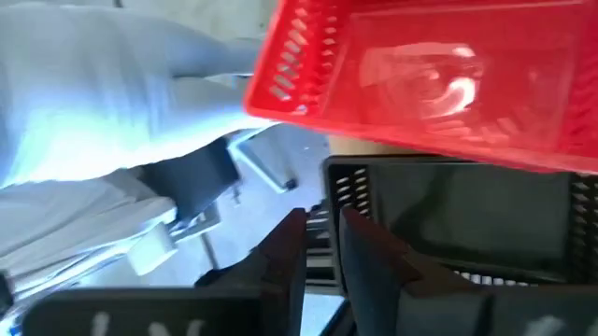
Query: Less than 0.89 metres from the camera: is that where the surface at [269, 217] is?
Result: no
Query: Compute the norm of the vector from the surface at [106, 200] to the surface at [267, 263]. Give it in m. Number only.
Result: 0.994
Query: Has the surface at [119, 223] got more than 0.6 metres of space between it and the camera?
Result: yes
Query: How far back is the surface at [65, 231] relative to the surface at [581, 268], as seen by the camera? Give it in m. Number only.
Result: 0.625
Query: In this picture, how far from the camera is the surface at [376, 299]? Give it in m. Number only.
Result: 0.078
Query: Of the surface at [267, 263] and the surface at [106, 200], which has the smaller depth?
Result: surface at [267, 263]
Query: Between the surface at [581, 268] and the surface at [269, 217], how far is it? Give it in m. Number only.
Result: 1.464
